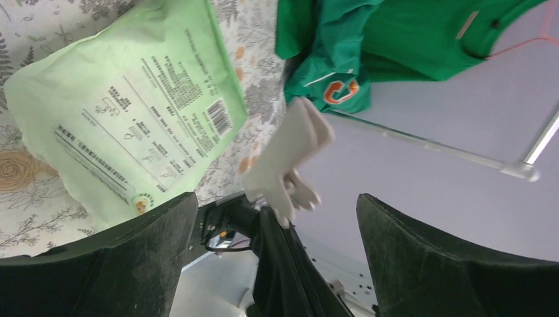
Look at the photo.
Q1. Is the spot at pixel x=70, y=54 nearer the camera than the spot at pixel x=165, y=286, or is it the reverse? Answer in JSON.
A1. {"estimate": "spot at pixel x=165, y=286"}

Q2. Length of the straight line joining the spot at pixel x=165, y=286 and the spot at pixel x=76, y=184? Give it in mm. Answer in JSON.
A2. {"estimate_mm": 161}

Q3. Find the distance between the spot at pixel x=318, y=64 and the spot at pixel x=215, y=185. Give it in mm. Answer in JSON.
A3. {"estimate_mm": 326}

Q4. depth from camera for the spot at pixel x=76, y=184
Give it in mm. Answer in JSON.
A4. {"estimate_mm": 218}

